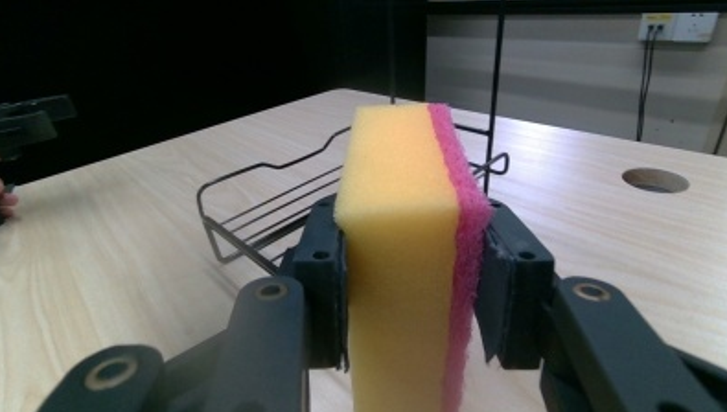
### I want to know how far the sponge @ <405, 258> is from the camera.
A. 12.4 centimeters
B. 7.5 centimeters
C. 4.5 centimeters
B

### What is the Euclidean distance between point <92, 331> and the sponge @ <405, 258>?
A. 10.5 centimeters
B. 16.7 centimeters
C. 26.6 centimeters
C

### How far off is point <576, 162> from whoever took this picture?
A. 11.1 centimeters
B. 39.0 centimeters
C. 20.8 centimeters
B

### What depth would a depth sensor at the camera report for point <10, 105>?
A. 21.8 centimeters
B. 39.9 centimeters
B

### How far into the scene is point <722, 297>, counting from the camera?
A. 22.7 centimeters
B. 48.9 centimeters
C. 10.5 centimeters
A

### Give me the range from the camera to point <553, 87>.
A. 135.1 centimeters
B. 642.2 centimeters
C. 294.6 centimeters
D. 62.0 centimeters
A

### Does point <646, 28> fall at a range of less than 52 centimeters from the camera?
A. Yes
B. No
B

